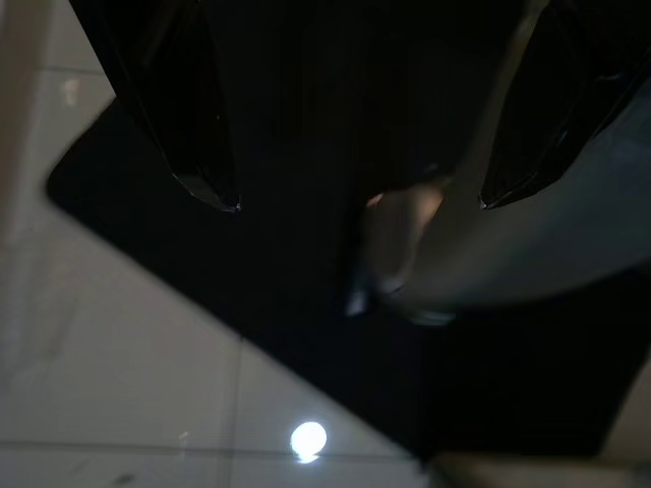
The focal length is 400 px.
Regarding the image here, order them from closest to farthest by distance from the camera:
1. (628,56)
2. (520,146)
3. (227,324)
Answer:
(628,56) → (520,146) → (227,324)

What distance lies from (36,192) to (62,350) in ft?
0.899

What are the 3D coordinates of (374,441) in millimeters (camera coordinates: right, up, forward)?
(78, -317, 675)

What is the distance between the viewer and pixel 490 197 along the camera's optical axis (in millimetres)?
110

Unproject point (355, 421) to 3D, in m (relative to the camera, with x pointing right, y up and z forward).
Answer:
(0.046, -0.280, 0.669)

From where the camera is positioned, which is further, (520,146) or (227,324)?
(227,324)

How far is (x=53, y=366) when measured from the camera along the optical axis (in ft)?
2.222

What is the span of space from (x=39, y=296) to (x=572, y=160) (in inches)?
31.75

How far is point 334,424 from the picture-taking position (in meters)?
0.678

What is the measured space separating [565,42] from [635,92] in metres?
0.015

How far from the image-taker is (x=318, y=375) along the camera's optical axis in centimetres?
65.2

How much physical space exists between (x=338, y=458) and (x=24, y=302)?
23.11 inches

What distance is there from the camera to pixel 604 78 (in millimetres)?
68

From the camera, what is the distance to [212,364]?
26.96 inches

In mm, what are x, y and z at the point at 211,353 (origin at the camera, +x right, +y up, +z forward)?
(-198, -172, 686)

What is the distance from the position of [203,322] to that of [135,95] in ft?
2.177

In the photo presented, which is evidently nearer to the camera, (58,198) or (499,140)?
(499,140)

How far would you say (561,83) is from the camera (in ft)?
0.254

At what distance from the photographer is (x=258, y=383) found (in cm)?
68.3

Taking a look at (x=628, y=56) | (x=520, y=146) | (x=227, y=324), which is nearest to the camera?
(x=628, y=56)

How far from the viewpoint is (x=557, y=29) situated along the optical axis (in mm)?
77

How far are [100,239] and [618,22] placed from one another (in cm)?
75.7

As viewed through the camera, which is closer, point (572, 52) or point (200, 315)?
point (572, 52)
